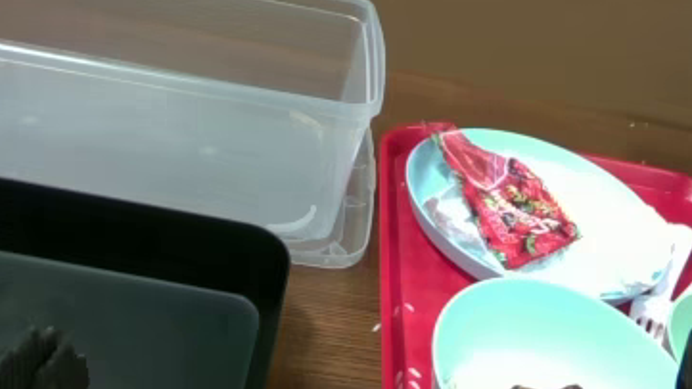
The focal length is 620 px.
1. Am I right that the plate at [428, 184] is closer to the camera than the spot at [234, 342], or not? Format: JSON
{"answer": false}
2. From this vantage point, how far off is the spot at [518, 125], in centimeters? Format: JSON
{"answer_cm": 56}
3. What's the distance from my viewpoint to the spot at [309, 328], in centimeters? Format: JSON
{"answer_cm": 33}
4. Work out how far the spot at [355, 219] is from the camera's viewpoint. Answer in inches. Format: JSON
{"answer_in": 15}
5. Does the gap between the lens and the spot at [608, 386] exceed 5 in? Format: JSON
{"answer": true}
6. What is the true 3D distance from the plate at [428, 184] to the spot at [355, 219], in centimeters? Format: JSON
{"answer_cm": 7}
